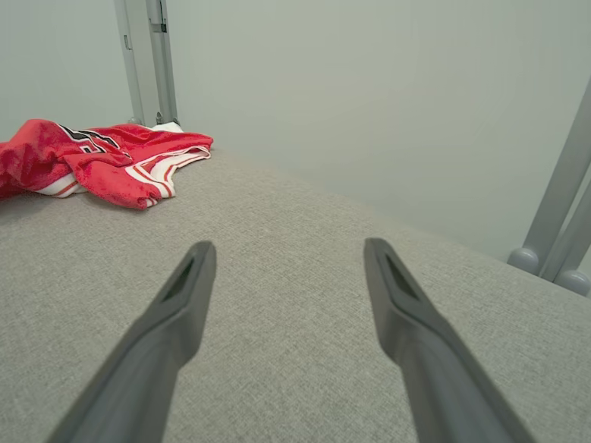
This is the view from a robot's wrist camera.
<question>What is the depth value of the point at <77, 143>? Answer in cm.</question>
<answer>38.6 centimeters</answer>
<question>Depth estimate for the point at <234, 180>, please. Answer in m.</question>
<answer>0.431 meters</answer>
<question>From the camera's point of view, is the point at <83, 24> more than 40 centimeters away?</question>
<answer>yes</answer>
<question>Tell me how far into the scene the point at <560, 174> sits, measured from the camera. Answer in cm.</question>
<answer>51.3 centimeters</answer>
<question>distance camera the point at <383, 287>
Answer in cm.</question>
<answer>9.2 centimeters</answer>
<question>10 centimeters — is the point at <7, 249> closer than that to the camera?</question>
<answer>no</answer>
